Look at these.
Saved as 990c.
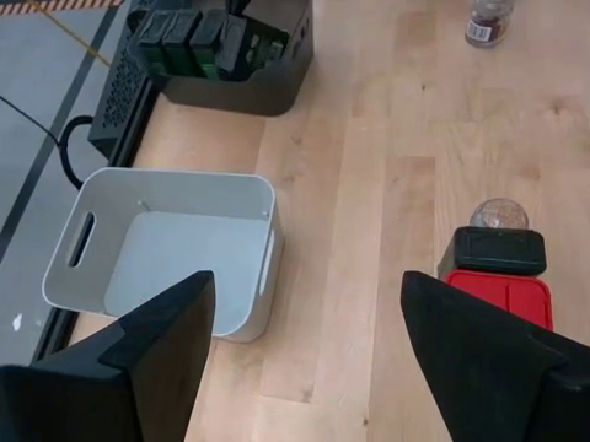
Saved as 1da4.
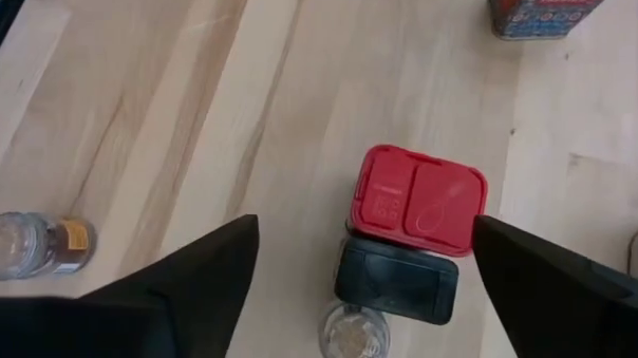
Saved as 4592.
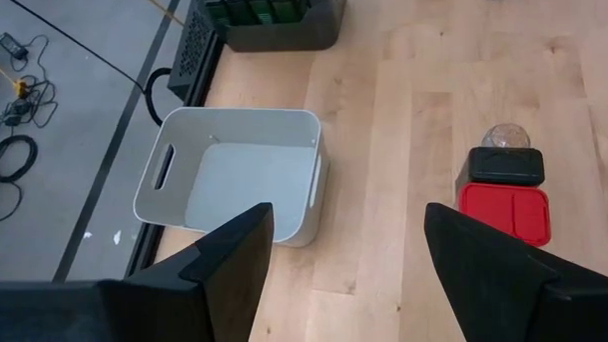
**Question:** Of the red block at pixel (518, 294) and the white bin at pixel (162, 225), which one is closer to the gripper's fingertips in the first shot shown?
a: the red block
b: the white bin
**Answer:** a: the red block

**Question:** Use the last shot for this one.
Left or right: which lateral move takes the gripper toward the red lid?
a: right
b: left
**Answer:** a: right

